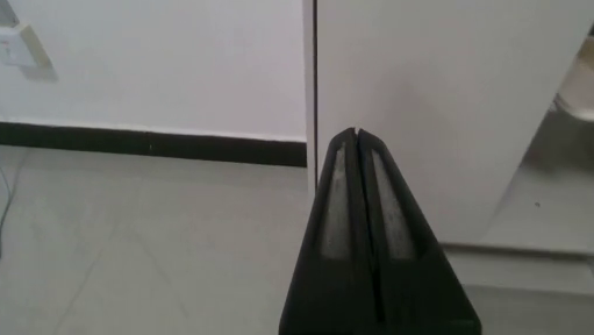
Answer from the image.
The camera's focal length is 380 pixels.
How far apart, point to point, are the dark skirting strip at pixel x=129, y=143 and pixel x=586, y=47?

77.6 centimeters

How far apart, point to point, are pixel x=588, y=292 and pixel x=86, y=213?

86.6 centimeters

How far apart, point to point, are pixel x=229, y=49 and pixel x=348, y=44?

34.5 centimeters

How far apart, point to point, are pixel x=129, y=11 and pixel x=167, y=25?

5.9 centimeters

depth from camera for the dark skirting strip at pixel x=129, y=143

78.3 centimeters

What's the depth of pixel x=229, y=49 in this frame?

61.5 centimeters

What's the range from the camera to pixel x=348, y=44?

31.8 centimeters

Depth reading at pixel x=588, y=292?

56.1 centimeters

